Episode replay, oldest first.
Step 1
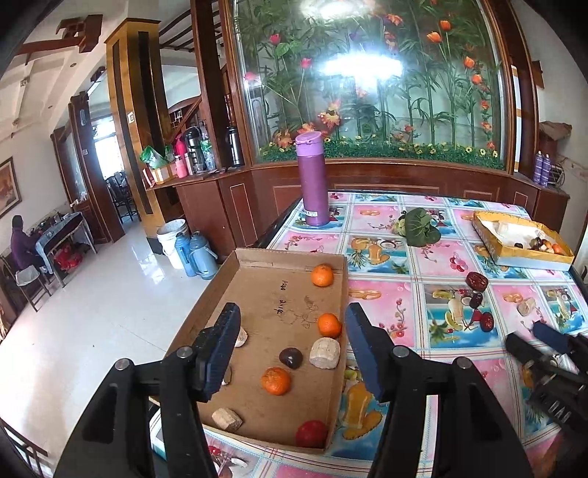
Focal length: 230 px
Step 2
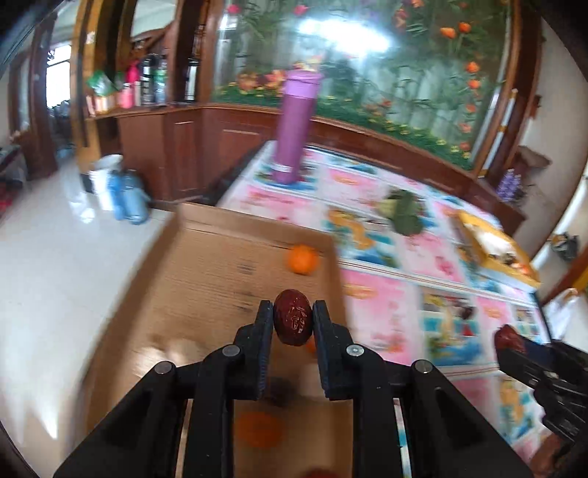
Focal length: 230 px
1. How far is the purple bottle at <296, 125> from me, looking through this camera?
0.352 m, roughly.
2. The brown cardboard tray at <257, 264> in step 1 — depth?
Maybe 0.416 m.
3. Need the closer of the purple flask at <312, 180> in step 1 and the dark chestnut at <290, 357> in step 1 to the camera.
The dark chestnut is closer.
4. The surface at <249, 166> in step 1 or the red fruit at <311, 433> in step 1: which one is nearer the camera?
The nearer one is the red fruit at <311, 433> in step 1.
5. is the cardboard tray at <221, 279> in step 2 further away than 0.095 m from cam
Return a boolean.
True
